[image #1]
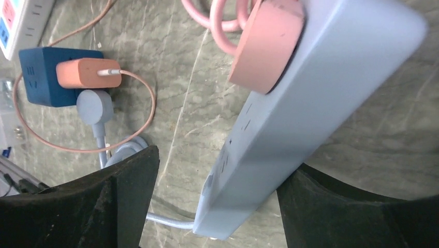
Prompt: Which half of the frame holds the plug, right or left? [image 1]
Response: left

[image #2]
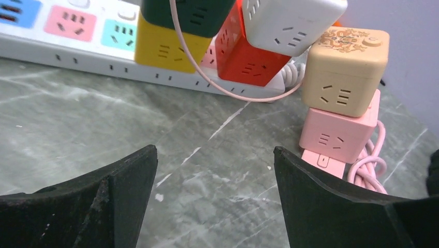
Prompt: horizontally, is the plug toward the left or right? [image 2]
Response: right

